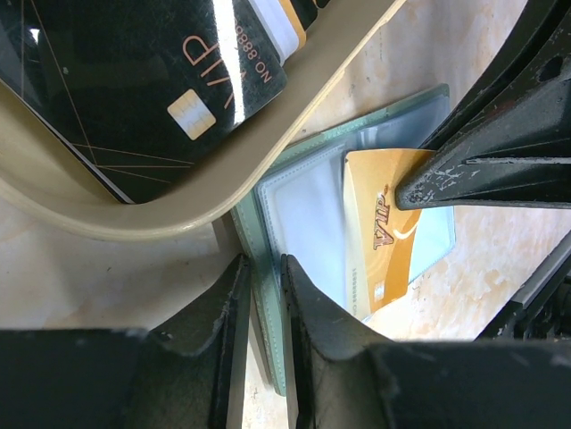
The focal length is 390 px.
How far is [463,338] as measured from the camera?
30.6 centimetres

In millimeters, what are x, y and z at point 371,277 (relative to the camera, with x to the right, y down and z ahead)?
(43, 32, 198)

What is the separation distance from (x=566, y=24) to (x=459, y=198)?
0.255 ft

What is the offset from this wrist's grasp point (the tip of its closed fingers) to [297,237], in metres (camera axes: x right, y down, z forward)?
(0.013, -0.010, 0.012)

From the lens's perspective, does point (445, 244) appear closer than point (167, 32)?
No

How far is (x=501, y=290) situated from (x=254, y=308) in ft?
0.893

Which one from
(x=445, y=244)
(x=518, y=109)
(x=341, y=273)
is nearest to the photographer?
(x=518, y=109)

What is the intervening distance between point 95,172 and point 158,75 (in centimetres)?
2.9

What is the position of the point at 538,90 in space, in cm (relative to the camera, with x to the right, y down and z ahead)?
(9.3, -4.6, 14.7)

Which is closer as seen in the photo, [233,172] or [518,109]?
[233,172]

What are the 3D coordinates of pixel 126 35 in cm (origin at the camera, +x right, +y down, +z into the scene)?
(-3.6, -4.1, 8.5)

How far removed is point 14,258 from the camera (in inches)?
3.97

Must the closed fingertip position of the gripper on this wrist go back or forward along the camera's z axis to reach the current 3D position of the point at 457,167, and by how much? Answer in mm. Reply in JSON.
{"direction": "forward", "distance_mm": 29}

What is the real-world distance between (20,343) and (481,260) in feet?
1.065

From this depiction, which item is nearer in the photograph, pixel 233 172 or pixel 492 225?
pixel 233 172

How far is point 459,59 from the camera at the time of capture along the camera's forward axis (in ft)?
0.776

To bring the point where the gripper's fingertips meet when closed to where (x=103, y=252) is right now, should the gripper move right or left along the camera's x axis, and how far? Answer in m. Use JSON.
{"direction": "left", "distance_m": 0.048}

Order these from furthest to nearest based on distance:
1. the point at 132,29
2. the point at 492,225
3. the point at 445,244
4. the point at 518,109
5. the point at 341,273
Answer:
the point at 492,225 > the point at 445,244 > the point at 341,273 > the point at 518,109 > the point at 132,29

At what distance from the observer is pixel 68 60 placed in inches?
3.24

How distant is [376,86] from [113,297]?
150mm

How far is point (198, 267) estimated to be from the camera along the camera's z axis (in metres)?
0.140

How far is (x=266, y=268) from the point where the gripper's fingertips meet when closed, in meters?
0.004

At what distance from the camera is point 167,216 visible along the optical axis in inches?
3.51

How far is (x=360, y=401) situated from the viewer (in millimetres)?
40

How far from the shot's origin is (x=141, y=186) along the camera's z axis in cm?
10.1

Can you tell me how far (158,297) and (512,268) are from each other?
1.086 ft

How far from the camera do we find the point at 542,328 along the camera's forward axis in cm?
39.2
